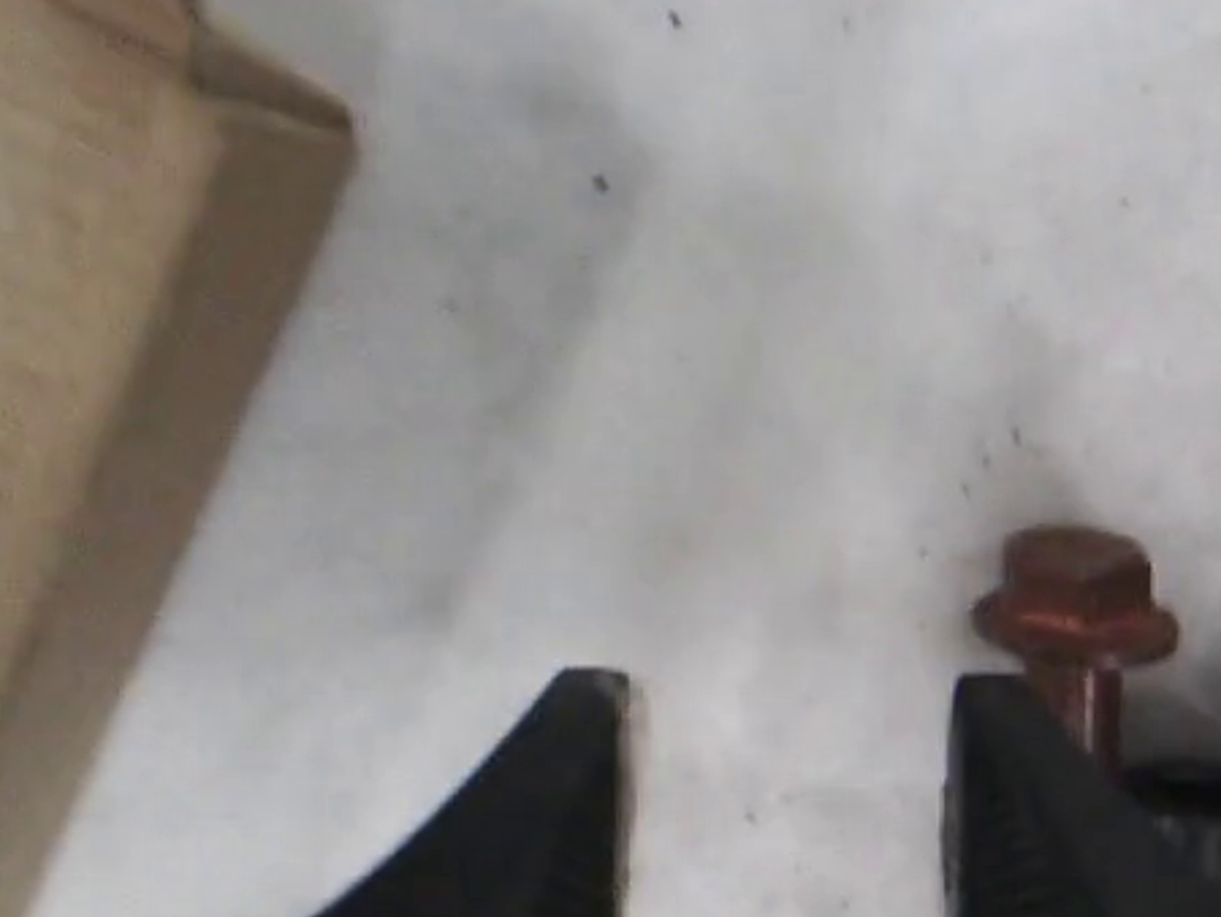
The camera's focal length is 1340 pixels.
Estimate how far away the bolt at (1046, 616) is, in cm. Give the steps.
Actual size ≈ 1.7 cm
Opposite edges: (991, 589), (1146, 667)
Size in the image = √((1146 - 991)² + (667 - 589)²) = 174 px
Distance = focal length × actual size / size in the image = 1340 × 1.7 / 174 = 13.1 cm
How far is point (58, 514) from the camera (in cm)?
10.6
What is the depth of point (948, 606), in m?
0.148
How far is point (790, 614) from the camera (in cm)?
14.8
